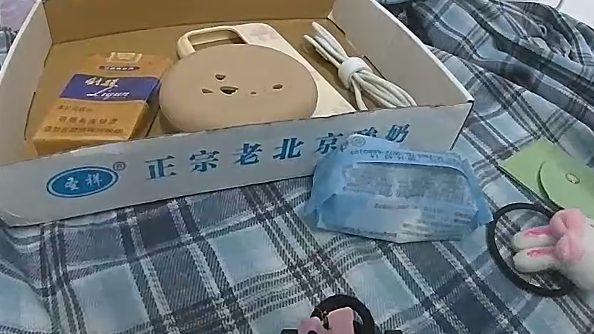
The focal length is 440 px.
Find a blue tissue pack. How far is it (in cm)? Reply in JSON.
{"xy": [374, 189], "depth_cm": 17.5}
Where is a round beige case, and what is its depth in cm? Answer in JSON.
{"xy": [229, 83], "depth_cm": 20.7}
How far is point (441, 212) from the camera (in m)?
0.188
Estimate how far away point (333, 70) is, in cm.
27.9
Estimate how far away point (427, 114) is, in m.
0.208
